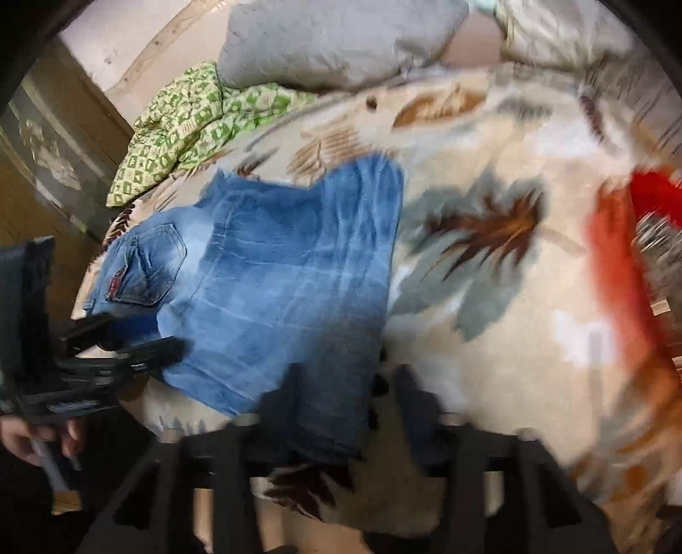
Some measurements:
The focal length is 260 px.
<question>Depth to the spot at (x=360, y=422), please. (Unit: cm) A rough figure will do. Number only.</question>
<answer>13</answer>
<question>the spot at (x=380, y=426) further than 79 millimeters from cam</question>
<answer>yes</answer>
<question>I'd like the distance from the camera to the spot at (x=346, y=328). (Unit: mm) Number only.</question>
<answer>148</answer>
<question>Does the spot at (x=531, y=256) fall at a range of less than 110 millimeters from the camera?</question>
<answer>no</answer>
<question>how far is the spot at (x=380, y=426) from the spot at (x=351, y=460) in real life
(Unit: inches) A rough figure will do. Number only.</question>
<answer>1</answer>
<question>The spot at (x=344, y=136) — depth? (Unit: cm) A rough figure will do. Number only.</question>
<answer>30</answer>
